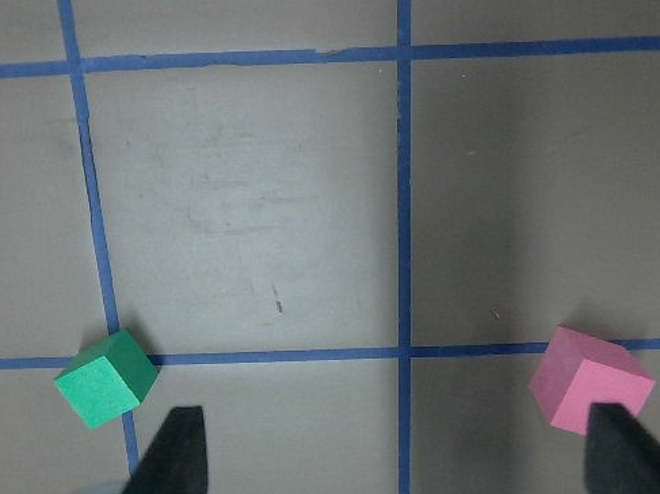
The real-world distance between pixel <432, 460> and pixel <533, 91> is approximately 32.1 cm.
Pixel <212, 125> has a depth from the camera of 47.6 cm.
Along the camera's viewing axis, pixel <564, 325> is 51.2 cm out.
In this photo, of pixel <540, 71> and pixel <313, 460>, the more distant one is pixel <313, 460>.
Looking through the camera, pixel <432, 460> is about 55.1 cm away.
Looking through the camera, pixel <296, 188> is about 48.7 cm away.
